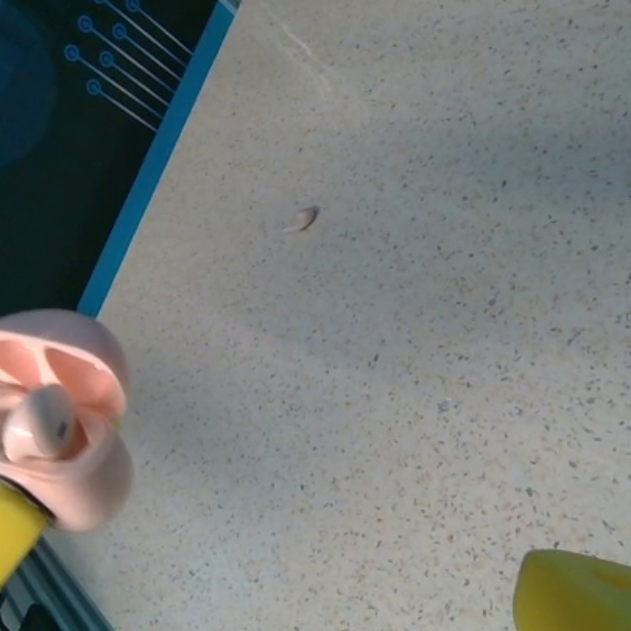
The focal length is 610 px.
Quick check: is the earbud too wide for fingers that open to 3 centimeters?
No
What camera-frame translation would place the earbud near [39, 429] exactly where the pink charging case near [28, 351] is (left/right, up/down, forward/back)?
Left by 0.8 centimeters, up by 1.6 centimeters, forward by 1.6 centimeters
